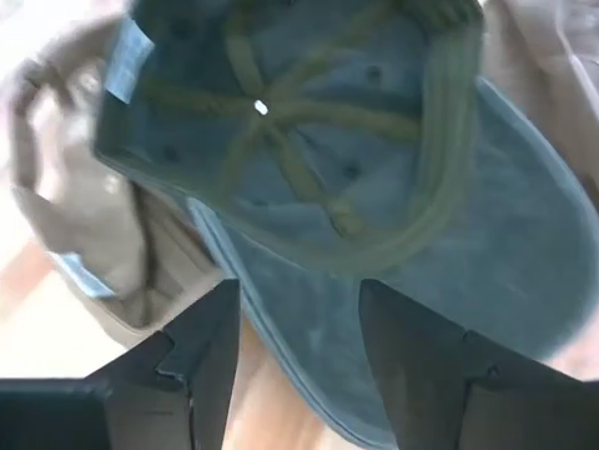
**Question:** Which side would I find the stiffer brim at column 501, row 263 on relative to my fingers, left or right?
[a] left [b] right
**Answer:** b

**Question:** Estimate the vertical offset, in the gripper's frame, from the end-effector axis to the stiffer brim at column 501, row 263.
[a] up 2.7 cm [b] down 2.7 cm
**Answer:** b

